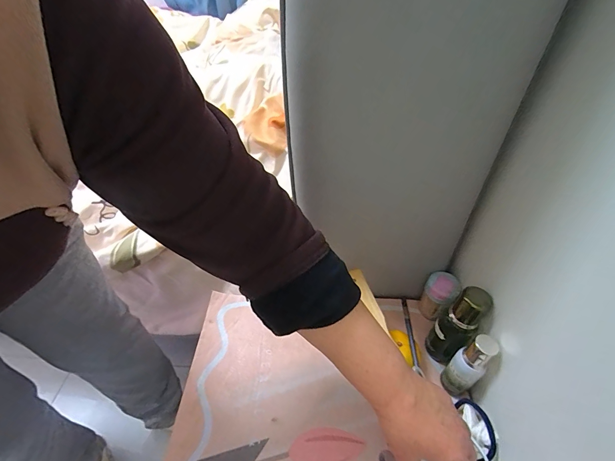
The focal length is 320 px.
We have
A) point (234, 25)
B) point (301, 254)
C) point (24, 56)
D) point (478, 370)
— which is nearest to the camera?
point (24, 56)

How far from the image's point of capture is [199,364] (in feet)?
1.56

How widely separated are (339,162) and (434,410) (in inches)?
13.91

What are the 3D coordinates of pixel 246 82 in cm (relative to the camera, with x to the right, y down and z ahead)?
(-12.7, -30.9, 66.2)

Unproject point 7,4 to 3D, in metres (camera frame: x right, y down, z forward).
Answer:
(-0.124, -0.094, 0.131)

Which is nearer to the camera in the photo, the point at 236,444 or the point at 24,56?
the point at 24,56

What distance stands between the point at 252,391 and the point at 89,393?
68.5 cm

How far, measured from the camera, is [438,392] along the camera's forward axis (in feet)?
1.07

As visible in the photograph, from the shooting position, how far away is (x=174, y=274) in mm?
669

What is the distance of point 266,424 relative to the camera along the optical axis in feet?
1.38

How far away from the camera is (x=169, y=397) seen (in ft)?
2.52

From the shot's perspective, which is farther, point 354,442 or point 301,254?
point 354,442

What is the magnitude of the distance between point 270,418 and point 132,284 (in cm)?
48.3

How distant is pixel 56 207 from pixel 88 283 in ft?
1.21

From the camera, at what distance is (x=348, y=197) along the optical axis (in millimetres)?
542

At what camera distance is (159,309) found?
781 millimetres

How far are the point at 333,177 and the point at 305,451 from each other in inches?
15.45

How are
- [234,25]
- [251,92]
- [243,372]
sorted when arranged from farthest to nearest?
1. [234,25]
2. [251,92]
3. [243,372]

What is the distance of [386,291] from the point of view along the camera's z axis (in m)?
0.58

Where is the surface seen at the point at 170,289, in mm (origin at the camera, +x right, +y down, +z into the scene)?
(-307, 133, 708)

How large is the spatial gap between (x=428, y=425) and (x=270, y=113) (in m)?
0.54

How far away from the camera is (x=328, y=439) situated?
40.6cm

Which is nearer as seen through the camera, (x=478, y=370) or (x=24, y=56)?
(x=24, y=56)
